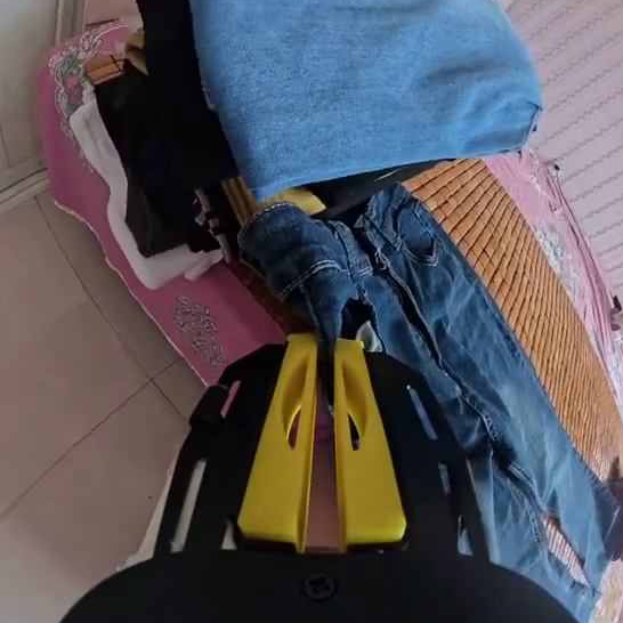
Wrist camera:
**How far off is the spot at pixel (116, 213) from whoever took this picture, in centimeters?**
Roughly 28.7 centimeters from the viewpoint.

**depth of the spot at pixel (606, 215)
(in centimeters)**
136.9 centimeters, roughly.

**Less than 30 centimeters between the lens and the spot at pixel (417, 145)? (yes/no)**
Yes.

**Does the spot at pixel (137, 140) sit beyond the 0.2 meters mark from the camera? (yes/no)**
Yes.

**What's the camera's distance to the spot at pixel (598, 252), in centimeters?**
The depth is 150.4 centimeters.

